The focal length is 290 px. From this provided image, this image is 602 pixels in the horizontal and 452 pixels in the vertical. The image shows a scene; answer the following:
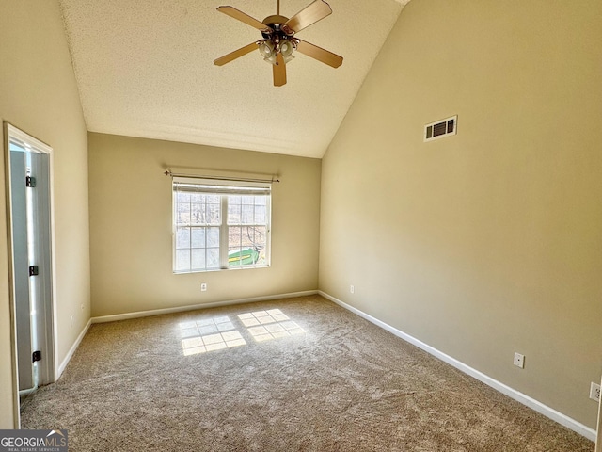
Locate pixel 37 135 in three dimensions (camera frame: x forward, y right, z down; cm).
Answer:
(214, -195, -67)

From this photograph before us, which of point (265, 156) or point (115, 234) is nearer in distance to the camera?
point (115, 234)

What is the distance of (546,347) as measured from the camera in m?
2.21

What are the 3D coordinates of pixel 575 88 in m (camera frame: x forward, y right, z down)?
(2.02, 1.91, -0.95)

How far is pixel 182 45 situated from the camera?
300 cm

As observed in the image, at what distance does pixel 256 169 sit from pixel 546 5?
369cm

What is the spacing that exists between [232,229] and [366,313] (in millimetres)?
2424

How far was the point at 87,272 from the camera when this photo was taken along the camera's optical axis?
12.1 feet

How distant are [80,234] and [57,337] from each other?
124 centimetres

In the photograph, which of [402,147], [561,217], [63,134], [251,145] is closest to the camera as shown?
[561,217]

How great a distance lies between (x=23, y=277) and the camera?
7.46 ft

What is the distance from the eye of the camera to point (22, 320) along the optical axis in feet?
7.60

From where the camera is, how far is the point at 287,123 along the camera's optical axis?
431 centimetres

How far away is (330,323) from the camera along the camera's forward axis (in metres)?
3.98

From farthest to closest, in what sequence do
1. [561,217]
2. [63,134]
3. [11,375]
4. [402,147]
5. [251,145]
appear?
[251,145]
[402,147]
[63,134]
[561,217]
[11,375]

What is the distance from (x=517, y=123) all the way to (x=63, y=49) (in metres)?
4.04

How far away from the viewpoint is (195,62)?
3188 mm

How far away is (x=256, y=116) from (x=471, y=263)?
126 inches

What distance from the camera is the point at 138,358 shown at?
117 inches

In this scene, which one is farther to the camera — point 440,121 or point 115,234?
point 115,234

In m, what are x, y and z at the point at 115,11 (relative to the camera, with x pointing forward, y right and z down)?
(2.64, -1.69, -1.95)

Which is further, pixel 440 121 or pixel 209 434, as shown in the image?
pixel 440 121

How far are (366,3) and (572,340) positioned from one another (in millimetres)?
3578
